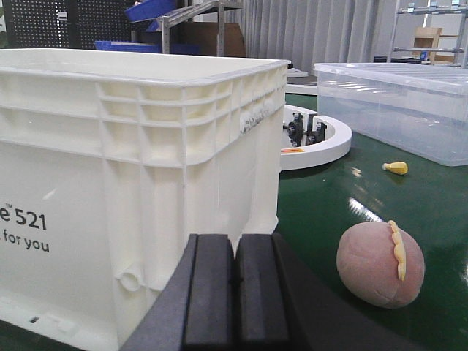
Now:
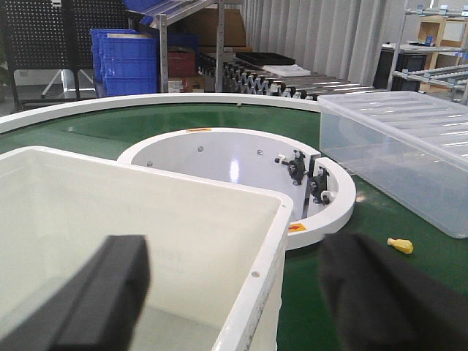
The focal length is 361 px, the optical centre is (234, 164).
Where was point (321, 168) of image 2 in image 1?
[319, 123]
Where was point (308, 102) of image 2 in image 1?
[307, 86]
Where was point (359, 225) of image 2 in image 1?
[355, 159]
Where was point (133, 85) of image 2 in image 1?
hidden
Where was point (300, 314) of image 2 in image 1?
[299, 207]
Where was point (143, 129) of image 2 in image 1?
hidden
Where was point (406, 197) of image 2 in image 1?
[400, 139]
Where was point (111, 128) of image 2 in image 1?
hidden
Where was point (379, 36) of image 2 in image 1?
[373, 36]
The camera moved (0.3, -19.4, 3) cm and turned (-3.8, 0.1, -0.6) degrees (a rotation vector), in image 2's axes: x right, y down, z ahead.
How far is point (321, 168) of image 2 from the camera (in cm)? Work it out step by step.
Same point in image 1: (319, 123)
Lens distortion: small
Without the rotation = (319, 123) rotated by (3.8, -0.1, 0.6) degrees = (320, 99)
Shift in y = 99 - 168 = -69 px
Pixels from centre = 99 - 164 = -65 px
Depth = (focal length * move down - pixels from centre * move ahead) / shift = (361 * (-19.4) - (-65) * 3) / (-69) = (-7003.4 - (-195)) / (-69) = -6808.4 / (-69) = 98.7 cm
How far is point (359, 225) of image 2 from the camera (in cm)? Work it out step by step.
Same point in image 1: (355, 159)
Lens distortion: small
Without the rotation = (355, 159) rotated by (3.8, -0.1, 0.6) degrees = (355, 136)
Shift in y = 136 - 225 = -89 px
Pixels from centre = 136 - 164 = -28 px
Depth = (focal length * move down - pixels from centre * move ahead) / shift = (361 * (-19.4) - (-28) * 3) / (-89) = (-7003.4 - (-84)) / (-89) = -6919.4 / (-89) = 77.7 cm
